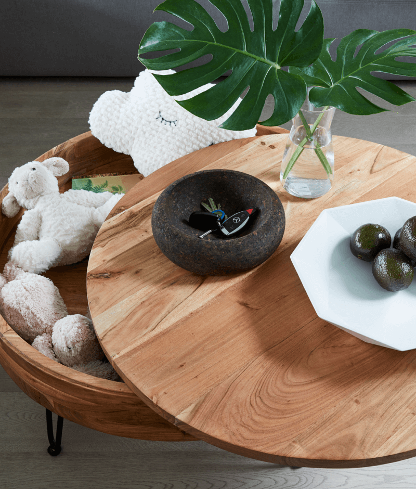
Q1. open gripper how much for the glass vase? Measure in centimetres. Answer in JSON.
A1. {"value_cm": 9.6}

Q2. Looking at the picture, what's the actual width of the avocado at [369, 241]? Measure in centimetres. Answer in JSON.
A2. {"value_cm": 7.4}

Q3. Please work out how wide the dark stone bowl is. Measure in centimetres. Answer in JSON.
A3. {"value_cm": 23.5}

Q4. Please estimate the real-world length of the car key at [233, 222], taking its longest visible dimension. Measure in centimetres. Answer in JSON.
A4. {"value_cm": 11.8}

